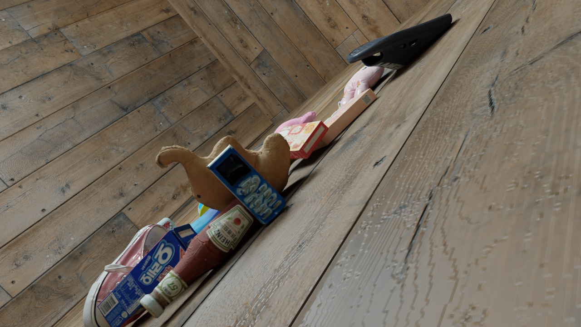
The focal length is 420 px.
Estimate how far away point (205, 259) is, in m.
0.577
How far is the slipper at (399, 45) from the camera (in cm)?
94.1
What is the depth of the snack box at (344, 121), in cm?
86.0
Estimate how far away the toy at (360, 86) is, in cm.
103.0
